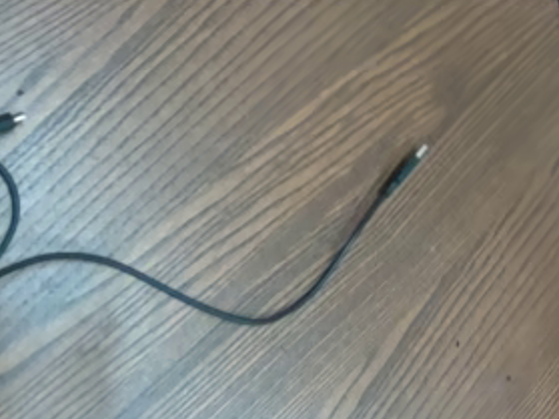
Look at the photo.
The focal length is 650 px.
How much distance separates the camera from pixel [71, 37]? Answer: 399 millimeters
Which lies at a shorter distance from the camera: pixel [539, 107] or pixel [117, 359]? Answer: Pixel [117, 359]
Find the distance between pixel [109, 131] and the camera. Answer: 401 millimeters
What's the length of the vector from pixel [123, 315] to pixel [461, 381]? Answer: 258 millimeters
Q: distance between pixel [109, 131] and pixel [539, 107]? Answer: 355 millimeters
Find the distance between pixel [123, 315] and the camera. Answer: 391 millimeters
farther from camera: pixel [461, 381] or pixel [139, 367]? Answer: Pixel [461, 381]
